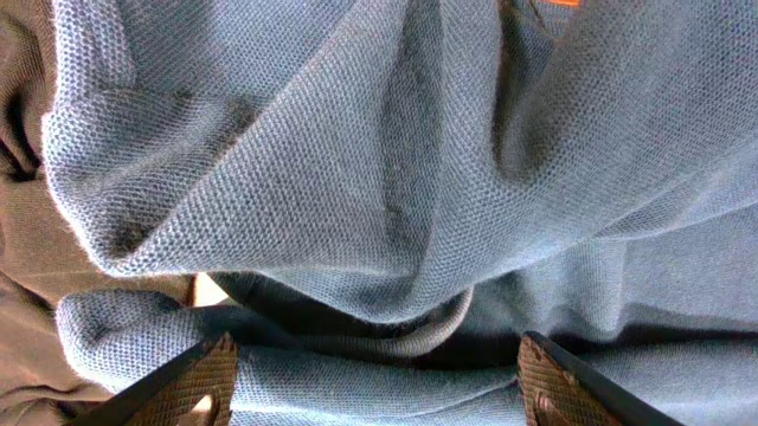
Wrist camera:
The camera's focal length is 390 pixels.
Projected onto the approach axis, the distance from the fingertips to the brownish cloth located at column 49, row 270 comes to 58 millimeters.
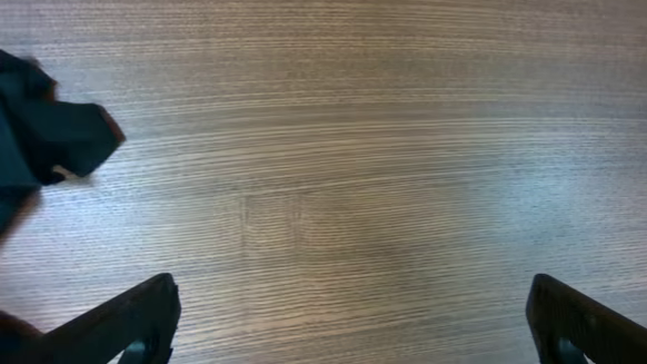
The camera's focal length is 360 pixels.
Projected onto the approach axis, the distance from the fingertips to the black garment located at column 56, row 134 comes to 129 millimeters.
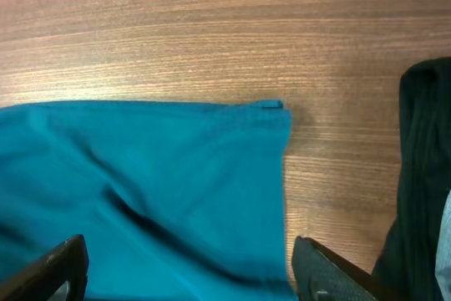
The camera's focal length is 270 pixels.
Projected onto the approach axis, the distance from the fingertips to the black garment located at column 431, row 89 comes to 122 millimeters.
